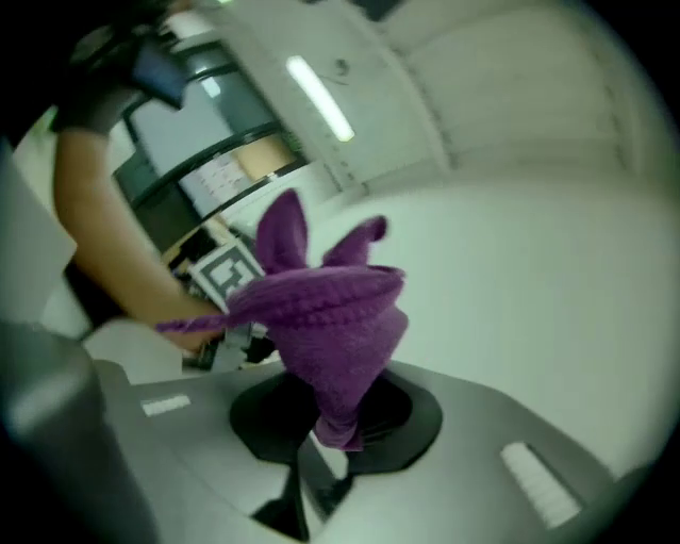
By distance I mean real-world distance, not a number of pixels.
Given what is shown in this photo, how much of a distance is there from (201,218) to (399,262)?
2791mm

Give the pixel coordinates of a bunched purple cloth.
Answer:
(335, 310)

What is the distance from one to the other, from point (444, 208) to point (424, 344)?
81.7cm

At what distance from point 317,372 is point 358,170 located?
113.52 inches

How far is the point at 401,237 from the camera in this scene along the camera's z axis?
2.532 feet

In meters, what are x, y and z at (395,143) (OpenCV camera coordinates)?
(0.696, -1.632, 1.652)

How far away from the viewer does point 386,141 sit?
170.6 cm

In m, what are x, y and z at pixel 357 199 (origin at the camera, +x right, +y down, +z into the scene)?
(0.273, -1.170, 2.455)

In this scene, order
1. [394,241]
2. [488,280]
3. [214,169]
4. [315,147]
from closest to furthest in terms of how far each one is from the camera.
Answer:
[488,280]
[394,241]
[214,169]
[315,147]

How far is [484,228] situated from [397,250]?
14.97 inches

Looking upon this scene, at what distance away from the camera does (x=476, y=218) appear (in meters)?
0.57

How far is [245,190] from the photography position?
220.7cm

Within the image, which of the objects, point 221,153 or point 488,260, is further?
point 221,153

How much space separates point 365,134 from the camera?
182.7 cm

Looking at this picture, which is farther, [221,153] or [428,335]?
[221,153]

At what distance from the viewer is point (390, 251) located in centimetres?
72.7

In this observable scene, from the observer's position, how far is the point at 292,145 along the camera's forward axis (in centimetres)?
244.4

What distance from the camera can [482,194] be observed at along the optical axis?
695mm
